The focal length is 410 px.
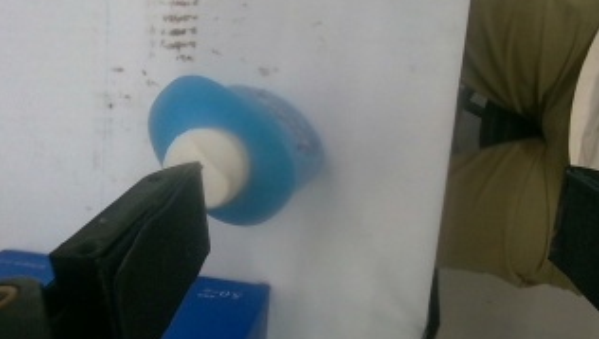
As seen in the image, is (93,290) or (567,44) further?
(567,44)

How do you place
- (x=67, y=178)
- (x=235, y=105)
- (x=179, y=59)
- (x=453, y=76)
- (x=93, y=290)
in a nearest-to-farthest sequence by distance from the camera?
(x=93, y=290)
(x=235, y=105)
(x=453, y=76)
(x=179, y=59)
(x=67, y=178)

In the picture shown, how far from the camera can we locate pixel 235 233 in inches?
14.58

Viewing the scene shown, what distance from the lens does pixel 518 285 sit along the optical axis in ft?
1.654

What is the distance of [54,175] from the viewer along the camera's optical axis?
1.263 ft

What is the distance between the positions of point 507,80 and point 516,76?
0.011 meters

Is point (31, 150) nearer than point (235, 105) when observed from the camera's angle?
No

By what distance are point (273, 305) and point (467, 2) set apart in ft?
1.012

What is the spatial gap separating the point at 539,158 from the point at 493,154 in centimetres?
5.3

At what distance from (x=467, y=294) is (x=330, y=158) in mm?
800

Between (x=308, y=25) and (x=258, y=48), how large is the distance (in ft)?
0.149

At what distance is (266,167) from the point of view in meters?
0.183

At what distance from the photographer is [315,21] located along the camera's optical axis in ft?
1.107

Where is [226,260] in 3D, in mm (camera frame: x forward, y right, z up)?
(375, -63, -80)

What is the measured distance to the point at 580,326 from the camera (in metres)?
0.961

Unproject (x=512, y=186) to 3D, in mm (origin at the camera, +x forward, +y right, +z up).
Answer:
(463, 251, -20)

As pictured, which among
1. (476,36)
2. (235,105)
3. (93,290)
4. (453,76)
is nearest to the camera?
(93,290)

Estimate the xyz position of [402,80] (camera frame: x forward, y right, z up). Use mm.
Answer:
(335, 87, 75)

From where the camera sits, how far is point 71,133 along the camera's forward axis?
0.378 metres

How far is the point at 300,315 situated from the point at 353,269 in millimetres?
63

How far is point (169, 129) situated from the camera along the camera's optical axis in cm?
18.5

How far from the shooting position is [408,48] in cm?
33.1

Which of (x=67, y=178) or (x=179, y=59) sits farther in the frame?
(x=67, y=178)
